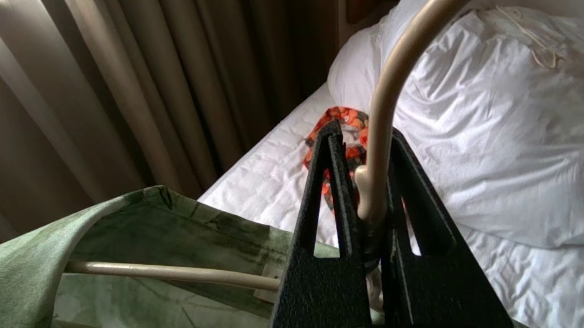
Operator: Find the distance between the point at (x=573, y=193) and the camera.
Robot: The depth is 76.6 cm.
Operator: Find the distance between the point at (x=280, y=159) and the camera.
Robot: The depth is 120.3 cm.
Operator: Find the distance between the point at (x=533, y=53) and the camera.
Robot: The depth is 81.2 cm.
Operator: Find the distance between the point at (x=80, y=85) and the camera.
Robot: The depth is 159.5 cm.
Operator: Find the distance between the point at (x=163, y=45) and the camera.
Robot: The depth is 161.7 cm.
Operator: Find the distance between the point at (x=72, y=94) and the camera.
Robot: The depth is 159.3 cm.
